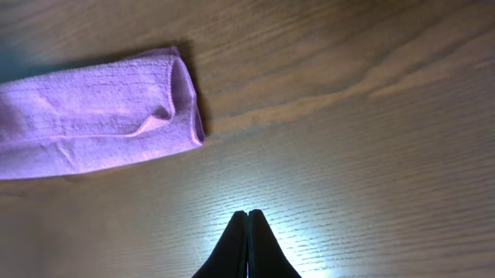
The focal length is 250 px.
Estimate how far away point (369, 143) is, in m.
0.22
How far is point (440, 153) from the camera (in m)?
0.21
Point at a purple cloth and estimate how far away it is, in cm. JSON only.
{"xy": [100, 116], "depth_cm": 27.2}
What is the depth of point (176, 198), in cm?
26.9
